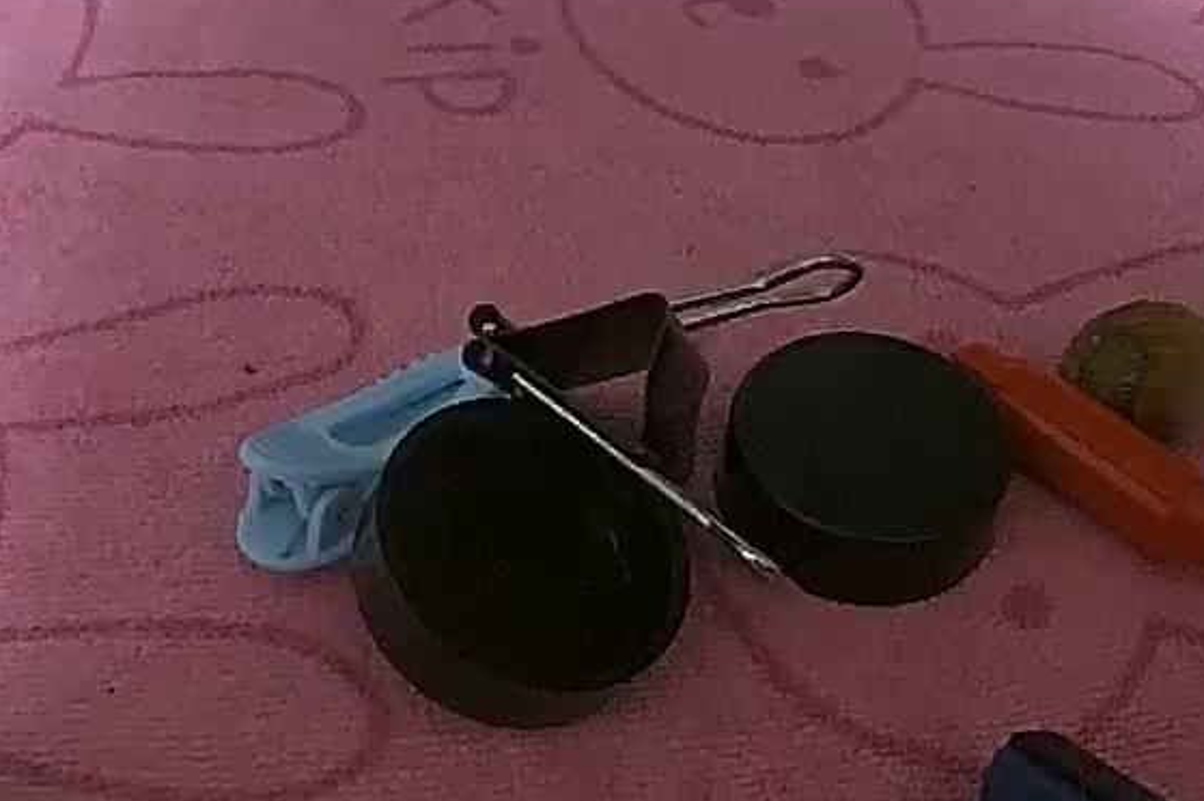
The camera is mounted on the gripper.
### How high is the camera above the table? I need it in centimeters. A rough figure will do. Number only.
14

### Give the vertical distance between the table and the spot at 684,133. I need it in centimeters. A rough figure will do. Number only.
0

